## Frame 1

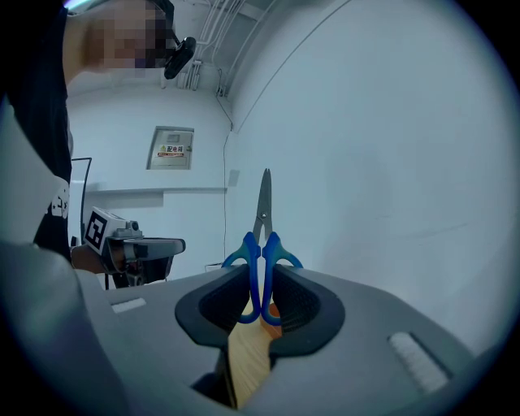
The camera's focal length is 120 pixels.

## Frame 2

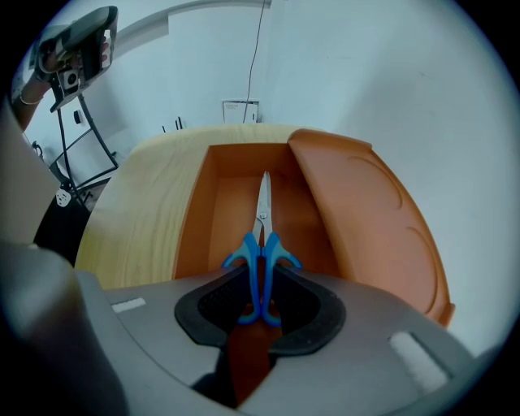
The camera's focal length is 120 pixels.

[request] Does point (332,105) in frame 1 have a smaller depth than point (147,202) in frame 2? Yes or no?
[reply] no
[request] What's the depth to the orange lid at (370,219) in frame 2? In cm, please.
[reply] 8.1 centimetres
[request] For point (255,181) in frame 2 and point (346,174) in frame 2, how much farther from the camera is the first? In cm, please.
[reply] 7.6 centimetres
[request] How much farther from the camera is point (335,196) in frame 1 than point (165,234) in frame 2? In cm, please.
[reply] 29.2 centimetres
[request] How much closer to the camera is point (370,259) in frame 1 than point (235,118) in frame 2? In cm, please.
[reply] 57.9 centimetres
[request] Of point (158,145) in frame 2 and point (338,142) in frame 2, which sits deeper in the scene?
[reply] point (158,145) in frame 2
